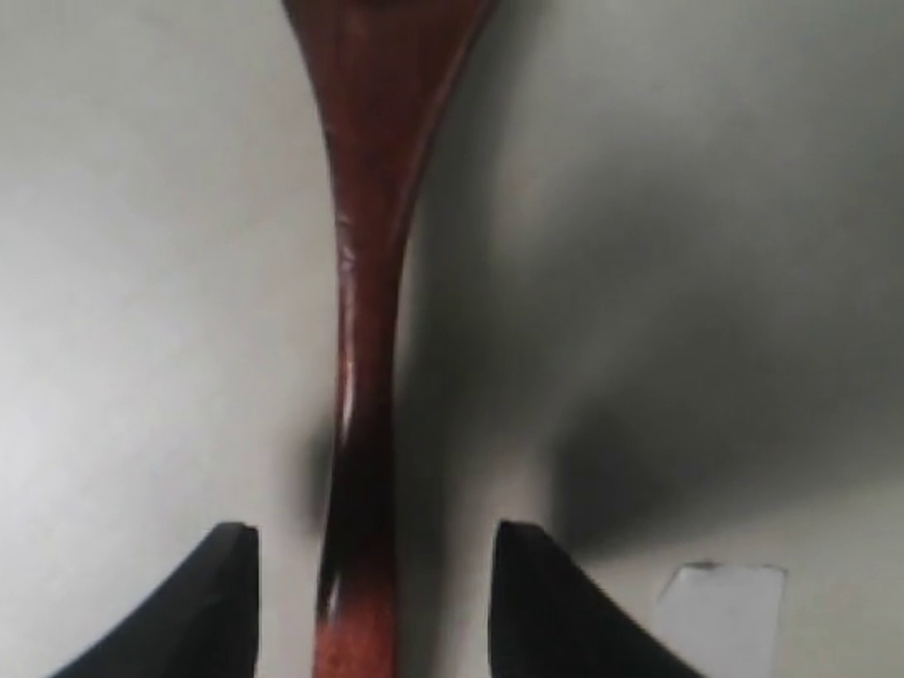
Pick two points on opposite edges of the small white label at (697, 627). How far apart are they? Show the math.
True size ≈ 1.9 cm
Endpoints: (654, 621), (775, 639)
Apparent size = √((775 - 654)² + (639 - 621)²) = 122 px
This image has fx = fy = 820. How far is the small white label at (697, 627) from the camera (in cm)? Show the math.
Distance from the camera = focal length × true size / apparent size = 820 × 1.9 / 122 = 12.8 cm
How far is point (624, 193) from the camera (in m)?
0.11
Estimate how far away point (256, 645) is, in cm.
11.3
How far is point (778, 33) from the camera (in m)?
0.10
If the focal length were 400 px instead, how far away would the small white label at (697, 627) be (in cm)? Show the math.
Distance from the camera = focal length × true size / apparent size = 400 × 1.9 / 122 = 6.2 cm
